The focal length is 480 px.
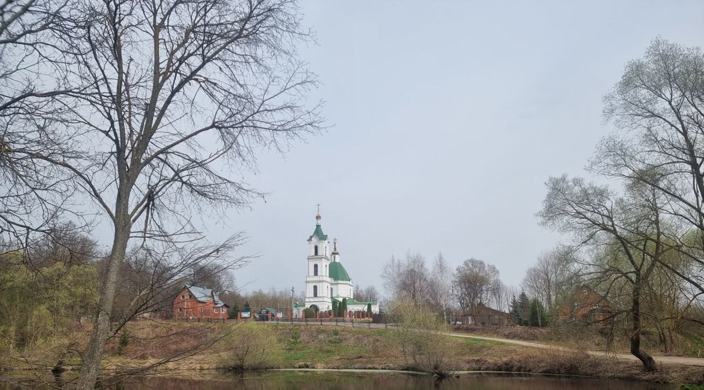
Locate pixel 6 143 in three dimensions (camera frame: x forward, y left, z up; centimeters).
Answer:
(404, 291, 43)

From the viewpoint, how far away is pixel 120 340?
4.78m

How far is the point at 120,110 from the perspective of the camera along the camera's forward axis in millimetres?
4289

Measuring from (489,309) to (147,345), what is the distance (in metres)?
64.6

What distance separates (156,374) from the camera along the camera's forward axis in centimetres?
402

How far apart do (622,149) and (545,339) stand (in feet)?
63.3

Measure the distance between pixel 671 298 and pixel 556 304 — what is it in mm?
4310

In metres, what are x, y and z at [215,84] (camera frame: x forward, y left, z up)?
(4.99, 1.42, 1.16)

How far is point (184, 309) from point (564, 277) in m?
18.9

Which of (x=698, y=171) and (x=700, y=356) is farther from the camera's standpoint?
(x=700, y=356)

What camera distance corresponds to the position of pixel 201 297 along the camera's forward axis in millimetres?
4145

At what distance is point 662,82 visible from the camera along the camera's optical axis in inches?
645

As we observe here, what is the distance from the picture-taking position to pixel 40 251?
16.1ft

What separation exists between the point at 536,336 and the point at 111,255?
39.0 m

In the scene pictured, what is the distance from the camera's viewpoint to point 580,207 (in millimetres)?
19188

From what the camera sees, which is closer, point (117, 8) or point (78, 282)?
point (117, 8)

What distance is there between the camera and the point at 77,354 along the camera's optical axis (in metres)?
4.21

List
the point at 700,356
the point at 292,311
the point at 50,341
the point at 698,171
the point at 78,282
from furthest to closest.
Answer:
the point at 292,311, the point at 700,356, the point at 698,171, the point at 78,282, the point at 50,341

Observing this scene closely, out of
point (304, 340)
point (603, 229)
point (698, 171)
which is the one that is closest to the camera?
point (698, 171)

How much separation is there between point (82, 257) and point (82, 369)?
1.53 meters

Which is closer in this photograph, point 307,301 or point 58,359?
point 58,359

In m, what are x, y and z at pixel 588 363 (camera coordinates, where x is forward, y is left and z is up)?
(24.20, -11.94, -8.52)

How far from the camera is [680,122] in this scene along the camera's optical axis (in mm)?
16375
